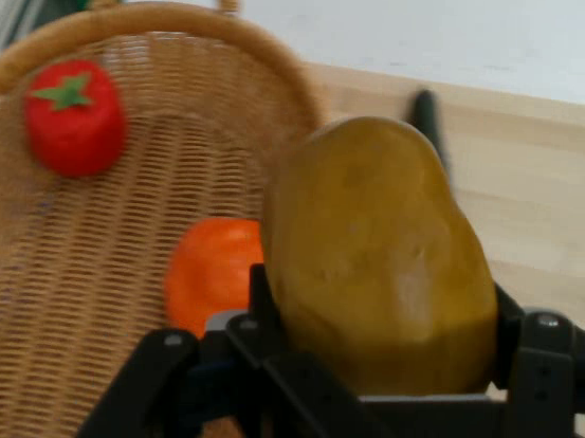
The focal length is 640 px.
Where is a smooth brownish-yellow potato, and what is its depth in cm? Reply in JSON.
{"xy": [379, 276], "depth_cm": 13.6}
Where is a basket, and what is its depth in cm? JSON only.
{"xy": [36, 266], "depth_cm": 43.4}
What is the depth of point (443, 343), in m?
0.134
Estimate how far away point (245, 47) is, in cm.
44.7
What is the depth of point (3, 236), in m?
0.440
